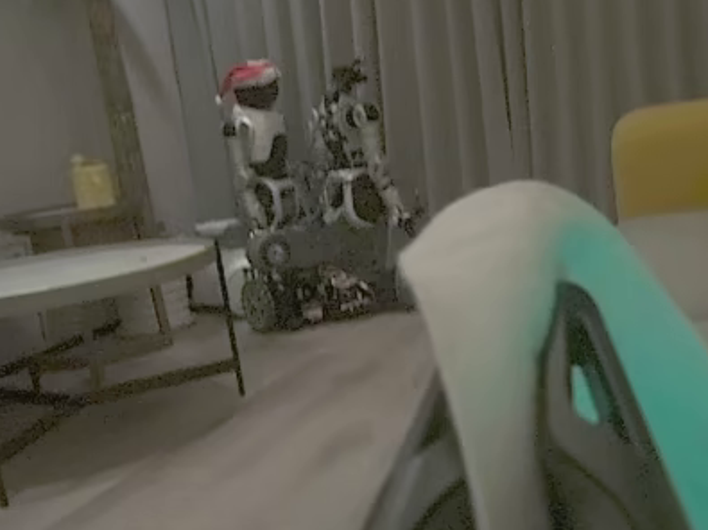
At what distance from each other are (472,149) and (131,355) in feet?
5.16

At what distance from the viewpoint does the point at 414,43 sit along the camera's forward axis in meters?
3.77

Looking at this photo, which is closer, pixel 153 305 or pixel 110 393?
pixel 110 393

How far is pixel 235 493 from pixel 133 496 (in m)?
0.23

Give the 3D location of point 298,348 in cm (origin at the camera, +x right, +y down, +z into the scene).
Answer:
(-17.6, 28.1, 306.4)

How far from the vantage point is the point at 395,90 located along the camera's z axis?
384.6 cm

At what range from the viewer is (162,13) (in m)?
4.21

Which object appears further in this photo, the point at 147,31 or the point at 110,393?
the point at 147,31

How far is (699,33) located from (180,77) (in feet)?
7.68

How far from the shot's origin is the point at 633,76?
3.41m

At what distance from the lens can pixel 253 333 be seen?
11.131 feet

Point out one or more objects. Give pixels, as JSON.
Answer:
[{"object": "round table", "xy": [56, 271]}]

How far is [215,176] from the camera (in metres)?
4.24

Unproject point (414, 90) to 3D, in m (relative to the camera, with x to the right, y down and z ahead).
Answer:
(0.265, -0.753, 3.810)

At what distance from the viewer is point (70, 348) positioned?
11.325 feet

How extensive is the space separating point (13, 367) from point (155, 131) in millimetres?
1459

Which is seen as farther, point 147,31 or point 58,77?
point 147,31

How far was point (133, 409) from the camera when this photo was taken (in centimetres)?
268.0
